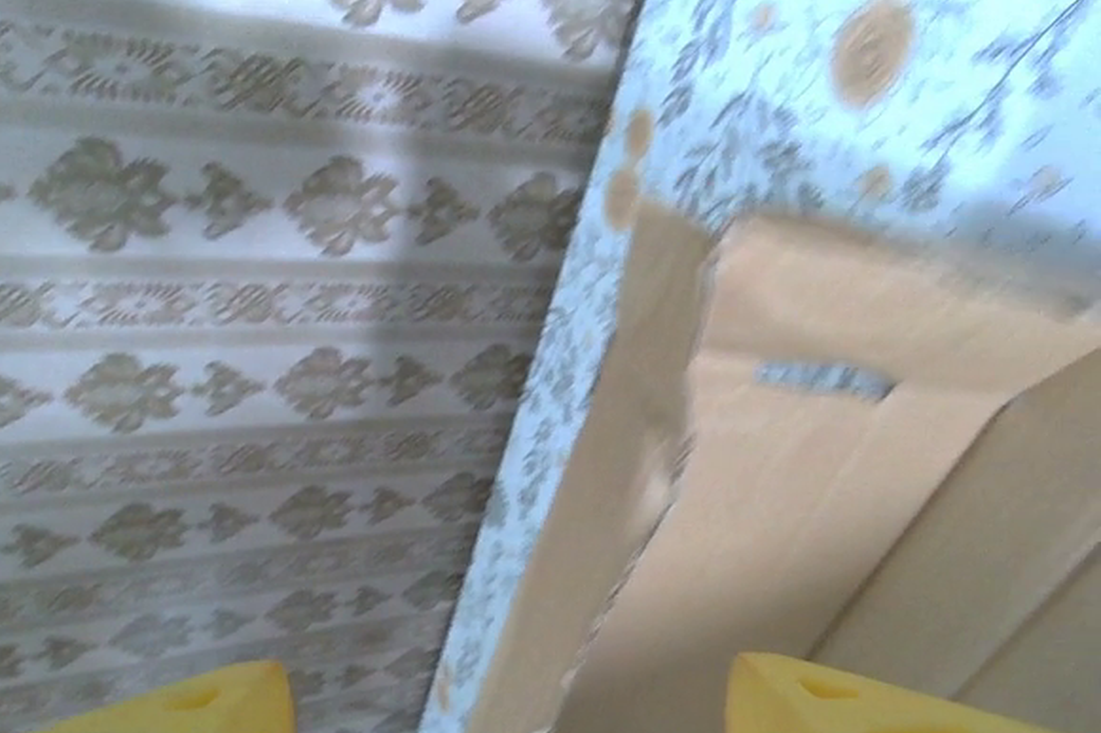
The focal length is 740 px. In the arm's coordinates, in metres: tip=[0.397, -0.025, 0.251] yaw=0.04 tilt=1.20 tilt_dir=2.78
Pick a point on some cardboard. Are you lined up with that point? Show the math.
Cardboard: pixel (804, 374)
Going straight down, the gripper lands: right of the picture
Gap right in the picture ≈ -0.095 m
Gap up in the picture ≈ 0.038 m
Picture right, in the arm's axes = (cos(yaw), sin(yaw)) = (cos(0.04), sin(0.04)) = (0.999, 0.040)
Picture up, in the arm's axes = (-sin(yaw), cos(yaw)) = (-0.040, 0.999)
Move = gap right · picture right + gap up · picture up = -0.095 · (0.999, 0.040) + 0.038 · (-0.040, 0.999) = (-0.096, 0.034) m
Goal = tip + move = (0.397, -0.025) + (-0.096, 0.034) = (0.301, 0.009) m
Length of the move = √((-0.096)² + 0.034²) = 0.102 m
Lined up (within 0.02 m)? 0.102 ≥ 0.02, so no
